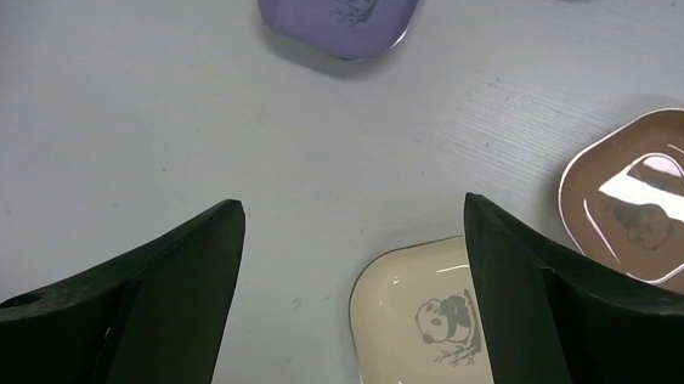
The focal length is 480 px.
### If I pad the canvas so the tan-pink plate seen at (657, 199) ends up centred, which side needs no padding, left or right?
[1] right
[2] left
2

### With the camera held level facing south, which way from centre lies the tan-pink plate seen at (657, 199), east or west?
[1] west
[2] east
1

